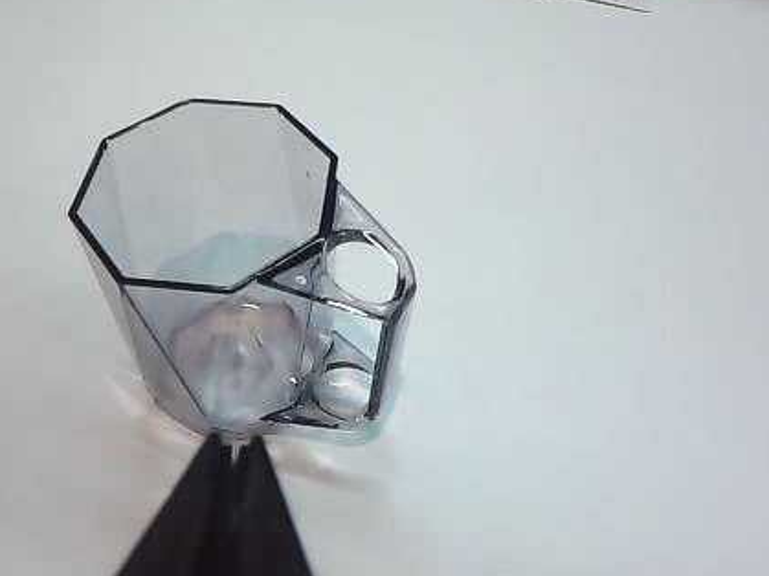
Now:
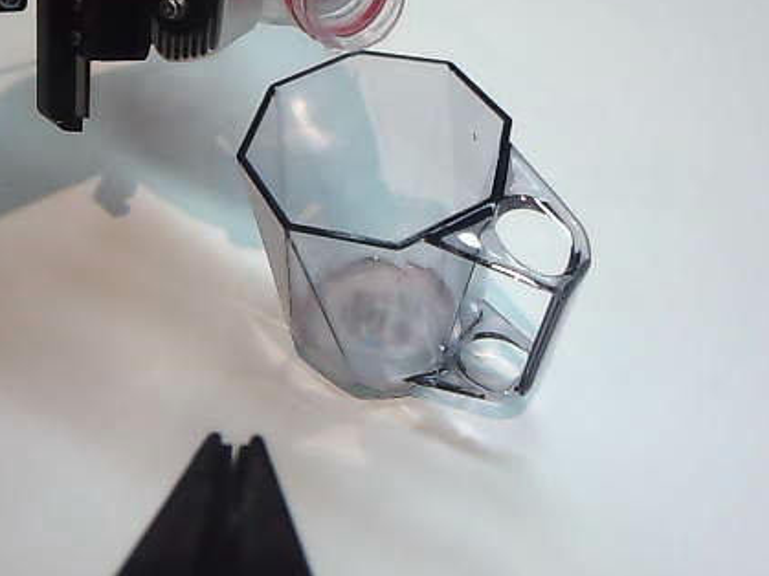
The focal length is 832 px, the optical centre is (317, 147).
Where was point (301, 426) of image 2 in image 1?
[163, 478]
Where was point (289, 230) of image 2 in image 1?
[123, 284]
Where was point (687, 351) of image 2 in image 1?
[526, 359]
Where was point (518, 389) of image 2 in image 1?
[368, 415]
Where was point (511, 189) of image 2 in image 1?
[338, 225]
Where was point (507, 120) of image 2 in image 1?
[333, 157]
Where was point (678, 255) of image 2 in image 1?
[513, 269]
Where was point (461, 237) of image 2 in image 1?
[293, 275]
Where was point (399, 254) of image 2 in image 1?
[234, 297]
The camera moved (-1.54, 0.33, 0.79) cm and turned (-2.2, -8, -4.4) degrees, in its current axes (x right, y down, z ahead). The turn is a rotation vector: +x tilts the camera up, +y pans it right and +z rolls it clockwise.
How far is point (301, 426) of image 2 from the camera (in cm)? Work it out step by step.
Match in image 1: (163, 478)
Lens distortion: small
With the camera's turn undone = (163, 478) rotated by (2.2, 8, 4.4) degrees = (259, 428)
Shift in x = 259 - 301 = -42 px
Pixels from centre = 259 - 317 = -58 px
Depth = (focal length · move right - pixels from centre · move ahead) / shift = (832 · (-1.54) - (-58) · 0.79) / (-42) = (-1281.28 - (-45.82)) / (-42) = -1235.46 / (-42) = 29.4 cm
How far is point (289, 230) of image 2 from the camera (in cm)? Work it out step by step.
Match in image 1: (123, 284)
Lens distortion: small
With the camera's turn undone = (123, 284) rotated by (2.2, 8, 4.4) degrees = (235, 238)
Shift in x = 235 - 289 = -54 px
Pixels from centre = 235 - 317 = -82 px
Depth = (focal length · move right - pixels from centre · move ahead) / shift = (832 · (-1.54) - (-82) · 0.79) / (-54) = (-1281.28 - (-64.78)) / (-54) = -1216.5 / (-54) = 22.5 cm
